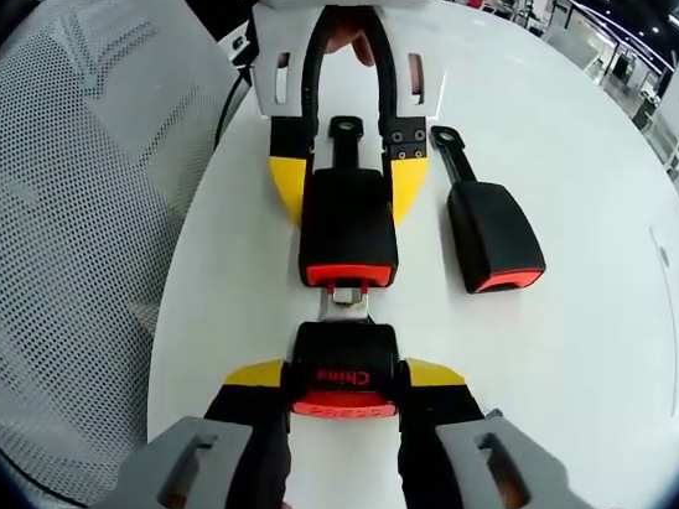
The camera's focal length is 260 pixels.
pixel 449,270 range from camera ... 5.9 inches
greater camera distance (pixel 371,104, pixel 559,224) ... Pixel 371,104
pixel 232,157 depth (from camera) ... 7.7 inches
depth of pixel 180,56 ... 6.1 inches
